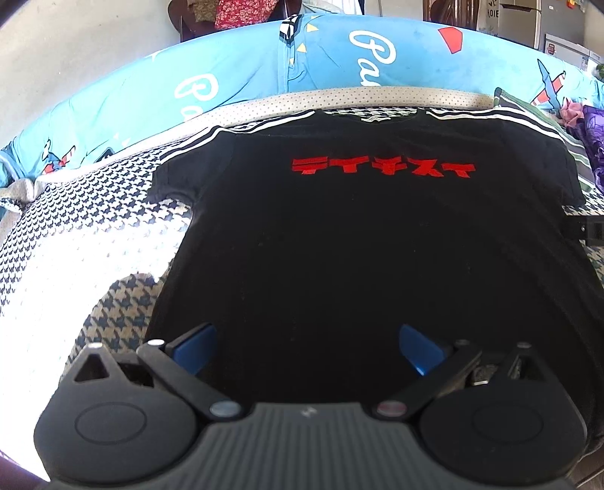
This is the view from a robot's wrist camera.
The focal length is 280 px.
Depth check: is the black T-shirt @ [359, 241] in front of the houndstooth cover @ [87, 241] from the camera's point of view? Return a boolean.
true
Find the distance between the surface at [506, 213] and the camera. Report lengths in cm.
It's roughly 23.7 cm from the lens.
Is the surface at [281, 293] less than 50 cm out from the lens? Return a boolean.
true
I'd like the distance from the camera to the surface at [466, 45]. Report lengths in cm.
About 36.0 cm from the camera.
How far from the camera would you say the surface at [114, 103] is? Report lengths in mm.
The camera is 376 mm from the surface at [114, 103].
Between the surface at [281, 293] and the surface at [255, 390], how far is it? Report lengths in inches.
My estimate is 3.0 in.
